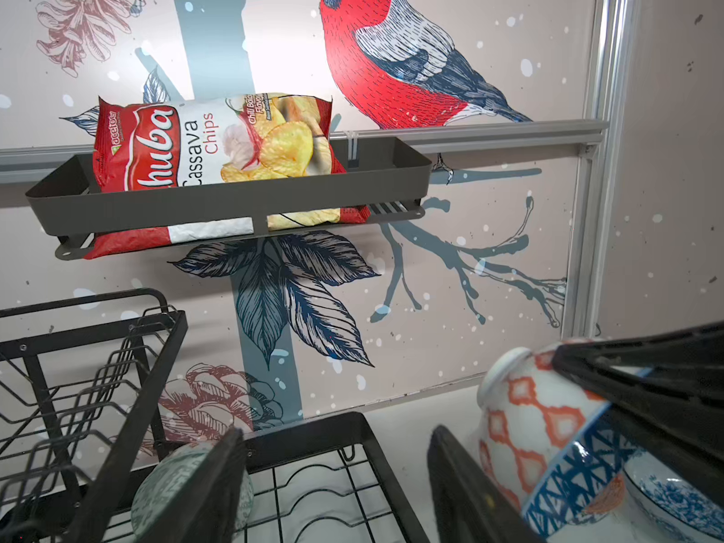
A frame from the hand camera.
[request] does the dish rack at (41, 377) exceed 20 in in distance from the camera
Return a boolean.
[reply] false
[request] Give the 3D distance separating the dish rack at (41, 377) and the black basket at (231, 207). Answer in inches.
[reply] 10.0 in
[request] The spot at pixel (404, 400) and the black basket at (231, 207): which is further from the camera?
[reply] the spot at pixel (404, 400)
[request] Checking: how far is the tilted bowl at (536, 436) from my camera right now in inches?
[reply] 5.6 in
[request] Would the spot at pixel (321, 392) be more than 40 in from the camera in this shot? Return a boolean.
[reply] false
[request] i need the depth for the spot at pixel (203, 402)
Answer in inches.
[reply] 19.3 in
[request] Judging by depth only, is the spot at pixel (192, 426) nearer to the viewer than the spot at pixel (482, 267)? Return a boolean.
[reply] true
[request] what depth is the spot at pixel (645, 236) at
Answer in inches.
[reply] 21.6 in
